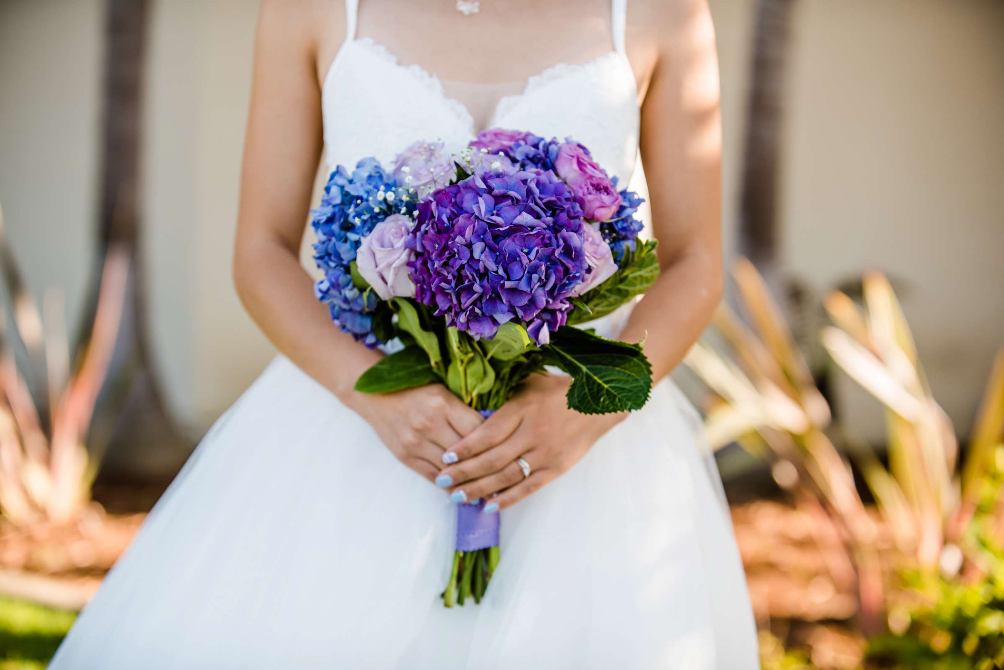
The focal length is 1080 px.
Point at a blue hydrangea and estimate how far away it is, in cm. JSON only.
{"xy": [347, 235], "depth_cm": 88.9}
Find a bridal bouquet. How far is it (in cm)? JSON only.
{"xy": [484, 282], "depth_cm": 82.2}
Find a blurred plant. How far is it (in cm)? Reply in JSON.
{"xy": [787, 433], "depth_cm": 181.4}
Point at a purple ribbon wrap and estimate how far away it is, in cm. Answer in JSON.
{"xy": [477, 522], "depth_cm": 95.6}
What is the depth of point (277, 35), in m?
1.12
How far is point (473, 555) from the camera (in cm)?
96.1
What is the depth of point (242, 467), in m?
1.06
